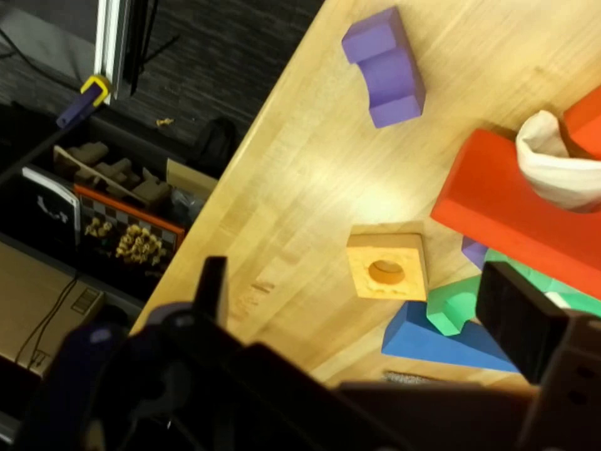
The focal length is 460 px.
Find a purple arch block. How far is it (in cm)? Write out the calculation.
Position in the image: (386, 69)
Edge pixels: (363, 76), (413, 59)
Apparent size = sqrt((413 - 363)**2 + (76 - 59)**2) = 53 px
True size ~ 3.9 cm
Depth = focal length * true size / apparent size = 460 * 3.9 / 53 = 33.8 cm
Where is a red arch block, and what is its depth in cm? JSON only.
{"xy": [546, 219], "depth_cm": 34.0}
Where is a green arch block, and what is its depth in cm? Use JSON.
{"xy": [451, 304], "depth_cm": 49.8}
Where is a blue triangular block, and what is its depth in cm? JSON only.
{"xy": [439, 344], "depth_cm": 52.3}
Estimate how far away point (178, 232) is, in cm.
140.2
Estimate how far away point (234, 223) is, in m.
0.56
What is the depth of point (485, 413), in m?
0.09
